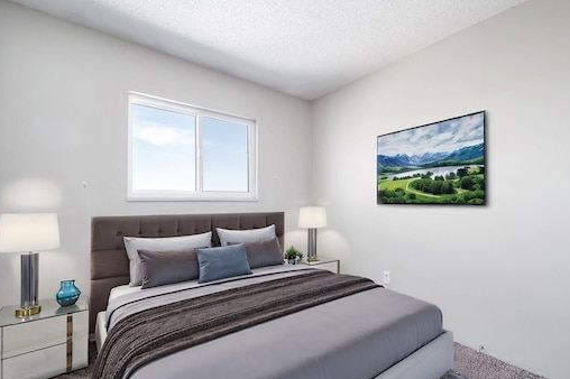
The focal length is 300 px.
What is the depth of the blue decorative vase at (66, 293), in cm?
219.9
